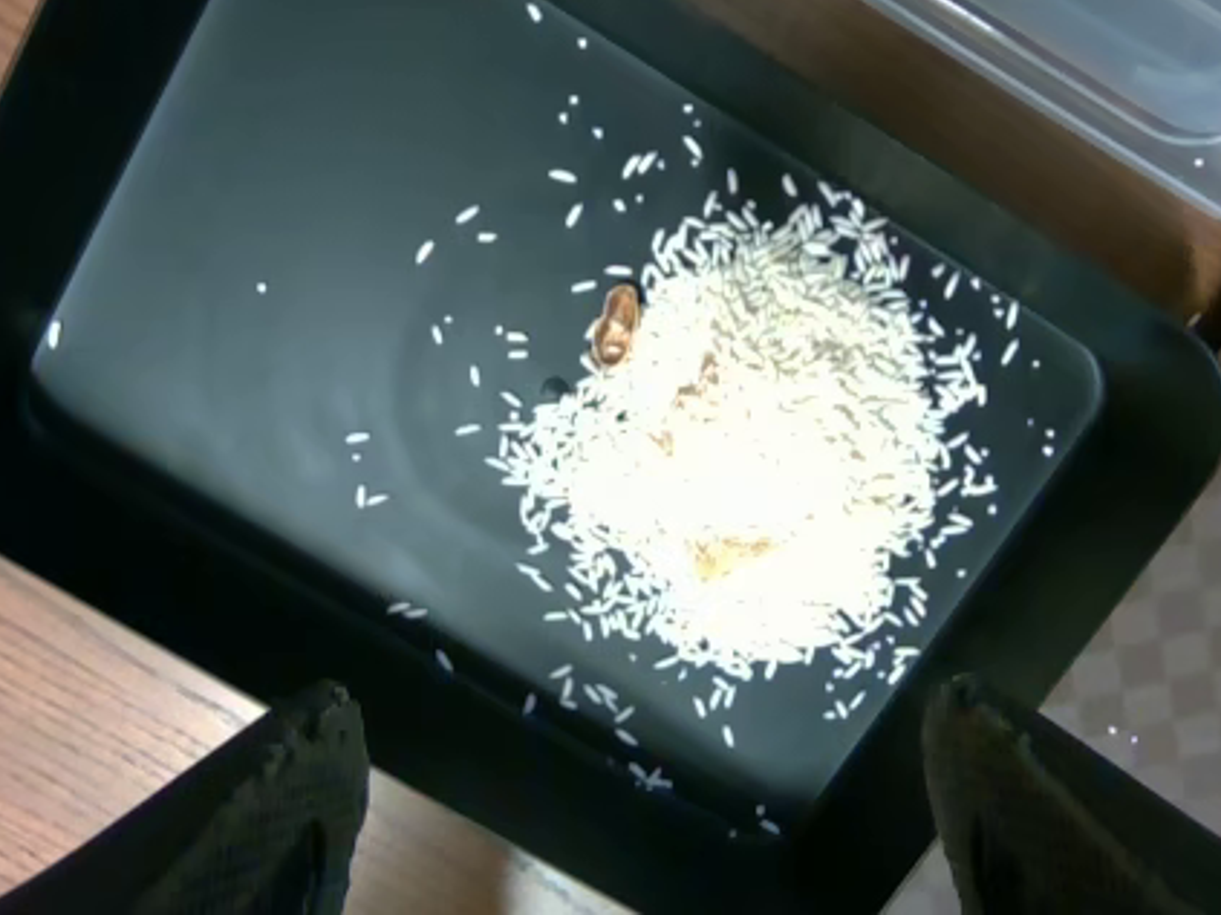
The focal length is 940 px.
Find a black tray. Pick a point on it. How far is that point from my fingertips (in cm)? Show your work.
Where the fingertips would meet: at (626, 730), depth ≈ 9.5 cm
Black tray: at (203, 365), depth ≈ 24.8 cm
Forward = object depth - fingertip depth = 24.8 - 9.5 = 15.3 cm
Right of the fingertips ≈ -11.4 cm
Down from the fingertips ≈ -4.3 cm
Straight-line distance = √(forward² + right² + down²) = √(15.3² + (-11.4)² + (-4.3)²) = 19.6 cm
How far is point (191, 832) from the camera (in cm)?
6.3
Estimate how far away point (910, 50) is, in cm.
23.1
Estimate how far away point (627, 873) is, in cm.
23.7
